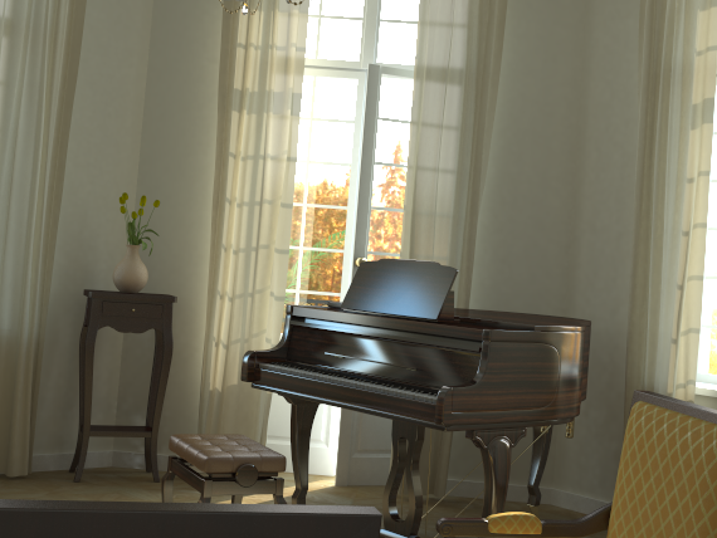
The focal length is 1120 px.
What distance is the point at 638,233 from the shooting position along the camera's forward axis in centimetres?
633

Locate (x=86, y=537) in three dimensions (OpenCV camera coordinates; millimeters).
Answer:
(-306, 301, 1290)

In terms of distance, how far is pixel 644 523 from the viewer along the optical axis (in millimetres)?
2930

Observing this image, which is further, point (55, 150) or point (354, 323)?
point (55, 150)

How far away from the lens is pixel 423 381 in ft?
16.8

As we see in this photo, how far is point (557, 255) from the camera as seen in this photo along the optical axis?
23.0 feet

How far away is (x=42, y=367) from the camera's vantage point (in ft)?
22.7

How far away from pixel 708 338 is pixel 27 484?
13.3 feet

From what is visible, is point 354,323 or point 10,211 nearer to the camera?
point 354,323

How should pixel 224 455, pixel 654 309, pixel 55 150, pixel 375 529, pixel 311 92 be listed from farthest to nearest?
1. pixel 311 92
2. pixel 55 150
3. pixel 654 309
4. pixel 224 455
5. pixel 375 529

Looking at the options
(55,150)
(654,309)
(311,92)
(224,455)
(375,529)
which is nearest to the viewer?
(375,529)

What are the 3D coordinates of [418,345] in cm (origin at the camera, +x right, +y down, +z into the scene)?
(28, 35, 518)

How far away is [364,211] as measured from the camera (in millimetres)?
7119

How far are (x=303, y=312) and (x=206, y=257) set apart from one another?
1557 millimetres

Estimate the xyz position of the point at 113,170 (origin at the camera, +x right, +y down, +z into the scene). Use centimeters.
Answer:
(-155, -63, 715)

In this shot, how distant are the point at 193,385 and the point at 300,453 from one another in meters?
1.45

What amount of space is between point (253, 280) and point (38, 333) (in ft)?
4.30

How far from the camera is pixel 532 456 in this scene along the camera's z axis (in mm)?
6538

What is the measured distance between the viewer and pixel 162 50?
725 centimetres

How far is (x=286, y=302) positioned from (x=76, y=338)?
53.4 inches

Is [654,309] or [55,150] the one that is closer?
[654,309]

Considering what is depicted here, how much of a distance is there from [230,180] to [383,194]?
3.20 feet

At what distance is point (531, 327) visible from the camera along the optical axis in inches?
197
